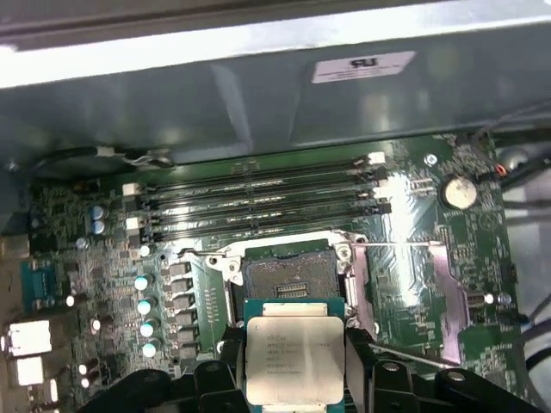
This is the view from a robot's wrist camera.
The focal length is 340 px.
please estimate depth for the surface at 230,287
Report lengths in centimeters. ~21.5 centimetres
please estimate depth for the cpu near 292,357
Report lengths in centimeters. ~15.1 centimetres
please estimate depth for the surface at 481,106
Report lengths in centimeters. ~17.6 centimetres
